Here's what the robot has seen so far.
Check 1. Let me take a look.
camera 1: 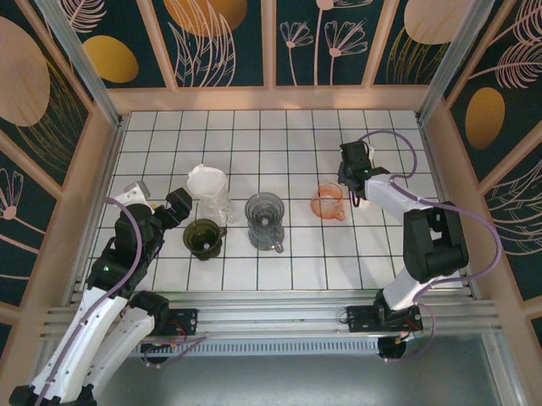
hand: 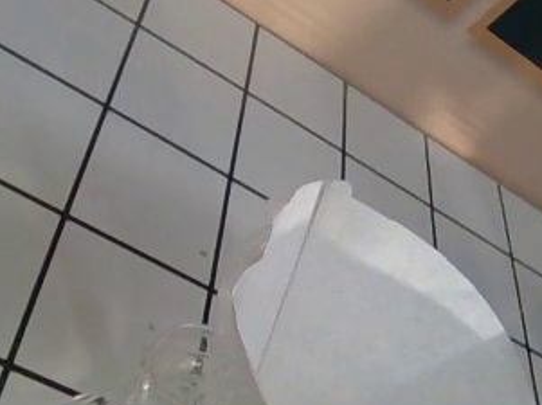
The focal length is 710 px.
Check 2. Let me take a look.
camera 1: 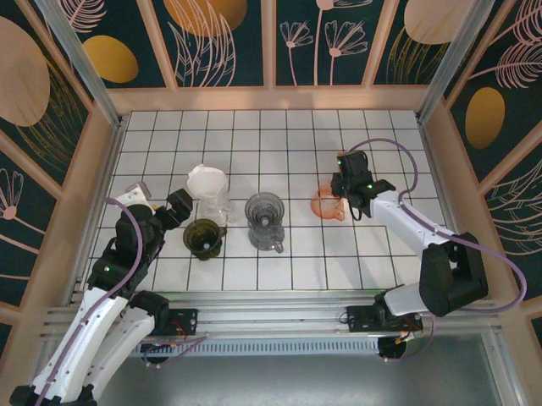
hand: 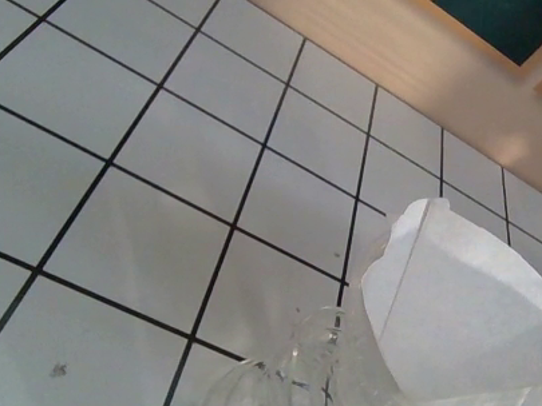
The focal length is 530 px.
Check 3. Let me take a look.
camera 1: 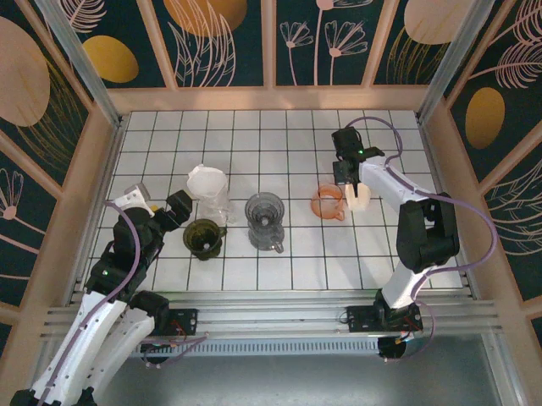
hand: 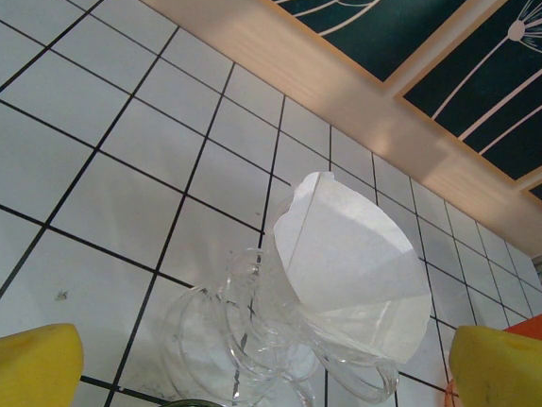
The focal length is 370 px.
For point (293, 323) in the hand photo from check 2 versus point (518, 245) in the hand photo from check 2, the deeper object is point (518, 245) in the hand photo from check 2.
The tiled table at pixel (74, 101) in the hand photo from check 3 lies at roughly 38.6 cm from the camera.
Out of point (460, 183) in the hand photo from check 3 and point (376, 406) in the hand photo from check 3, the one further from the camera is point (460, 183) in the hand photo from check 3.
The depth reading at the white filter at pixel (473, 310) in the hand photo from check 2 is 21.8 cm.
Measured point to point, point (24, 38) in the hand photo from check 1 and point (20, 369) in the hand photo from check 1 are 23.0 cm apart.
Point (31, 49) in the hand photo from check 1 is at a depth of 45.2 cm.
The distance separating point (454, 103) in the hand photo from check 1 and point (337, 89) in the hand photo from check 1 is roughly 11.6 cm.
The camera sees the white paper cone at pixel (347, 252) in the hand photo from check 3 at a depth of 23.8 cm.
